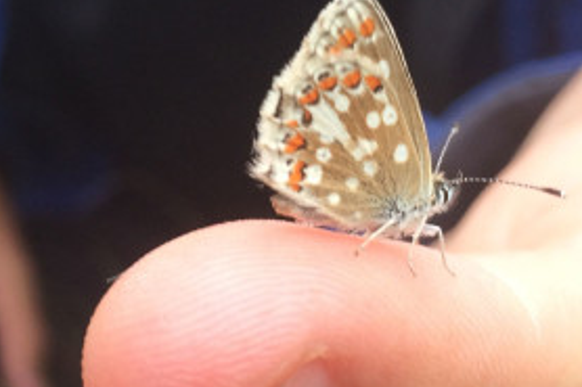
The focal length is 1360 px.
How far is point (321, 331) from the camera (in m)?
0.072
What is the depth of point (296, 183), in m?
0.094
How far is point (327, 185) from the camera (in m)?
0.095
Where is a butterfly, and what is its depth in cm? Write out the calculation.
Pixel: (354, 134)
Edges: (321, 13), (413, 268)
Size in pixels = sqrt((413 - 321)^2 + (268 - 13)^2) = 271 px
True size: about 1.9 cm
Depth = focal length * true size / size in pixels = 1360 * 1.9 / 271 = 9.5 cm
